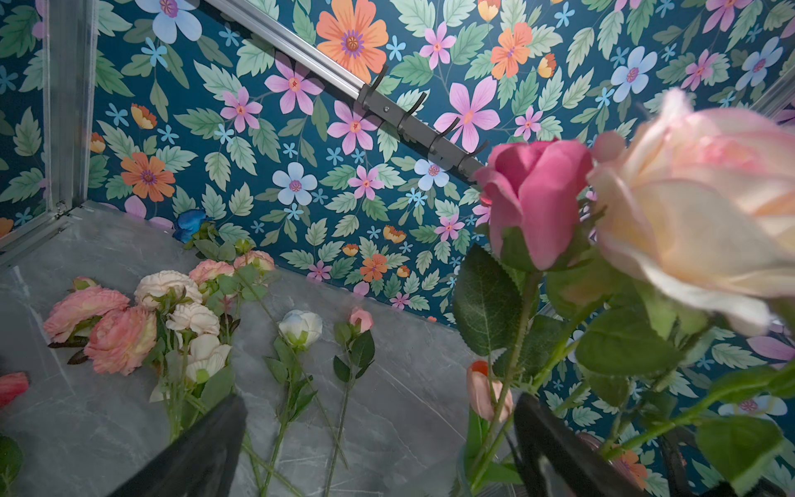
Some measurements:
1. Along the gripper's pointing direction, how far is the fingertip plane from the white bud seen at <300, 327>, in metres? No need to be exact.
0.31 m.
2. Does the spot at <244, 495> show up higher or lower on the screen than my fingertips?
Lower.
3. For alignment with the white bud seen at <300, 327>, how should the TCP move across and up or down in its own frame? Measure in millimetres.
Left by 143 mm / down by 238 mm.
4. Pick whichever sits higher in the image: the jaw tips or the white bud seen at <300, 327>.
The white bud seen at <300, 327>.
